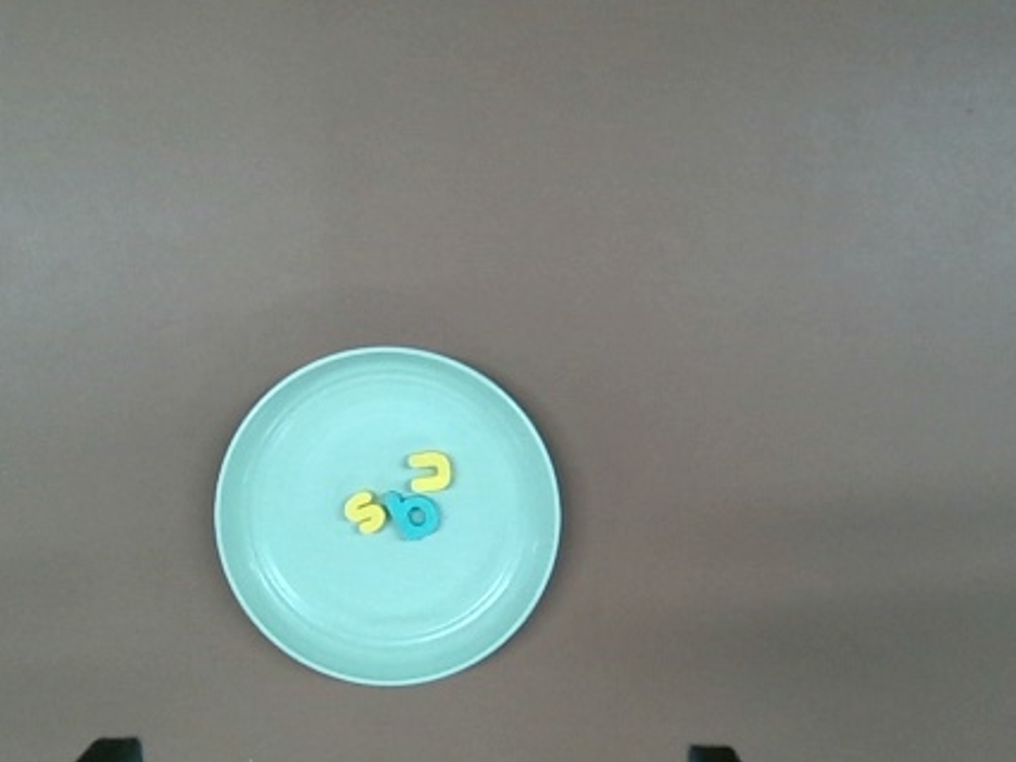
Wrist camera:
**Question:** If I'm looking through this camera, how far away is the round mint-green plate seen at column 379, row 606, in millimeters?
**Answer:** It's roughly 558 mm from the lens.

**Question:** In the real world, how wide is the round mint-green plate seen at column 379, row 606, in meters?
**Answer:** Best guess: 0.200 m.

